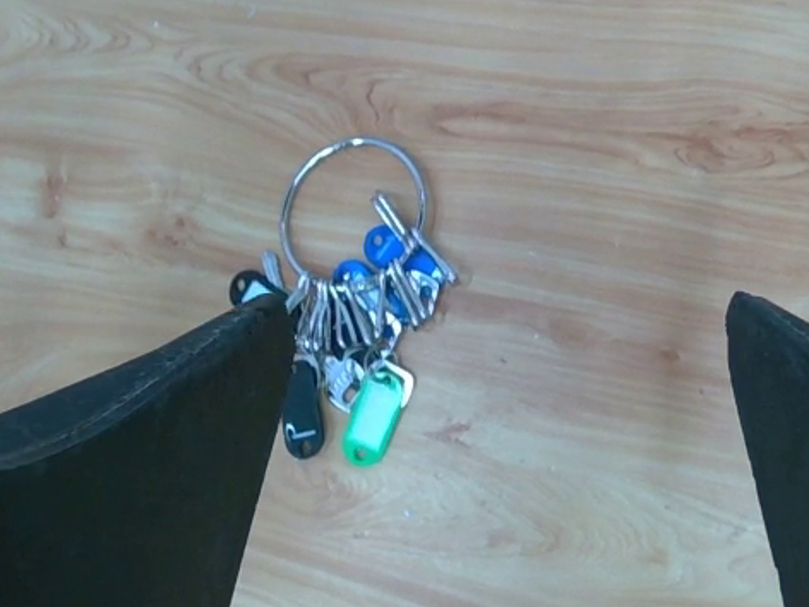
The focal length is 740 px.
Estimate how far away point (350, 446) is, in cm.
36.3
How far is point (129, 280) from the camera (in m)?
0.413
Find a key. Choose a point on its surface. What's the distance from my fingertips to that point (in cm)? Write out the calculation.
Where the fingertips would meet: pixel (479, 314), depth ≈ 14.9 cm
Key: pixel (300, 414), depth ≈ 36.9 cm
Ahead = object depth - fingertip depth = 36.9 - 14.9 = 22.0 cm
Right of the fingertips ≈ -9.8 cm
Down from the fingertips ≈ 7.7 cm
Total distance = √(ahead² + right² + down²) = √(22.0² + (-9.8)² + 7.7²) = 25.3 cm
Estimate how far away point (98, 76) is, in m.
0.444
